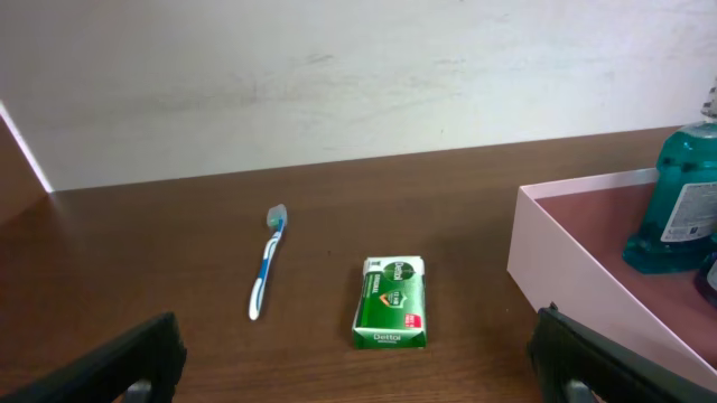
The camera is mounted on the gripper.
Query: Going straight to the teal mouthwash bottle at <670, 245> from the green packet at <389, 320>, does the wrist move toward the image's left or right side?
Result: right
Query: If this photo were rotated 180 degrees, would the teal mouthwash bottle at <670, 245> end up left of centre?
Result: yes
